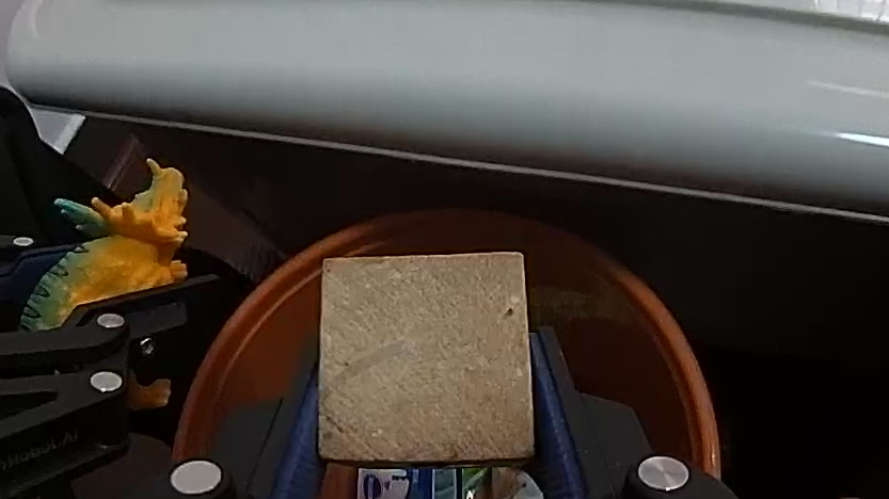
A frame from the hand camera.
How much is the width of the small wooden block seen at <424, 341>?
Something like 3.6 cm.
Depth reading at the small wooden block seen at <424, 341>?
11.2 cm, roughly.
